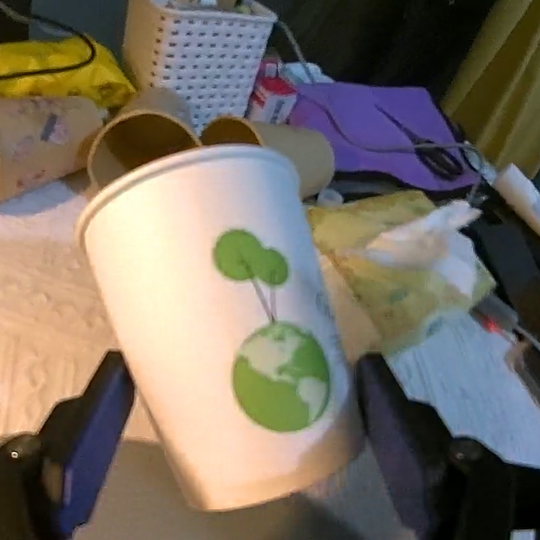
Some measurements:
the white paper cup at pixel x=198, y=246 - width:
5 cm
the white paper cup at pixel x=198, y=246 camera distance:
10 cm
